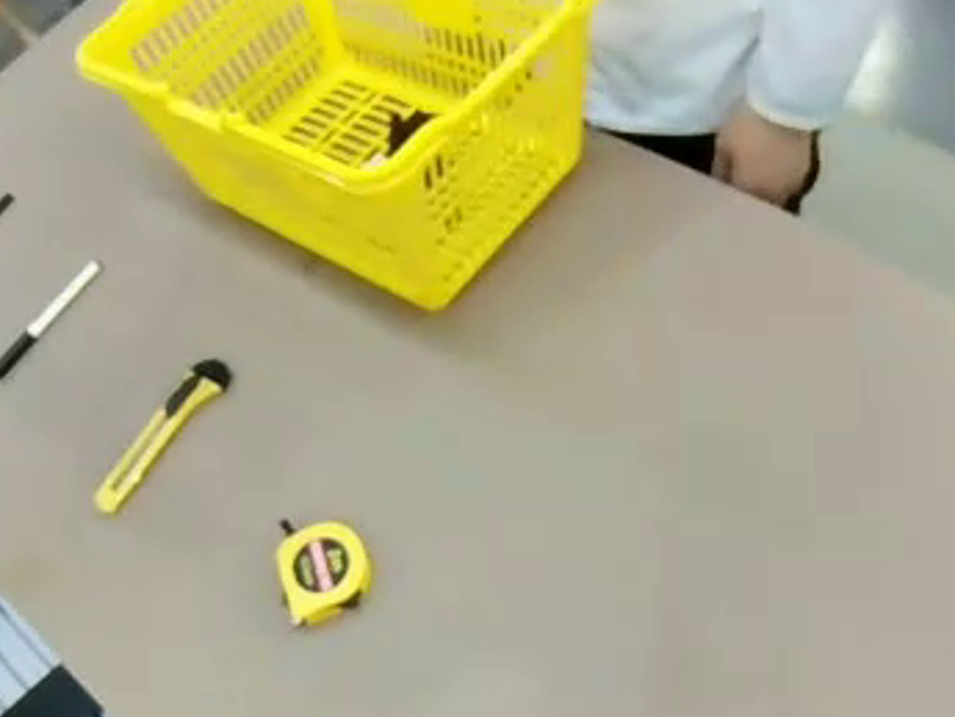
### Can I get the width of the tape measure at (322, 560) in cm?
6.1 centimetres.

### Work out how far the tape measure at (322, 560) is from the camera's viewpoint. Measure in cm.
64.8 centimetres.

